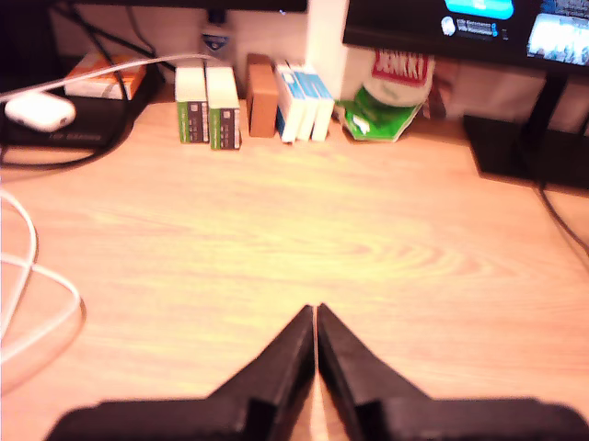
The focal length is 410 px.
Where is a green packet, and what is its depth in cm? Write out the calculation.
Location: (377, 115)
Endpoints: (344, 108), (406, 127)
Apparent size = sqrt((406 - 344)^2 + (127 - 108)^2) = 65 px
True size ≈ 8.6 cm
Distance from the camera = focal length * true size / apparent size = 410 * 8.6 / 65 = 54.2 cm
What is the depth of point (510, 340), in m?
0.287
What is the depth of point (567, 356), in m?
0.281
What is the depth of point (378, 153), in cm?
49.3
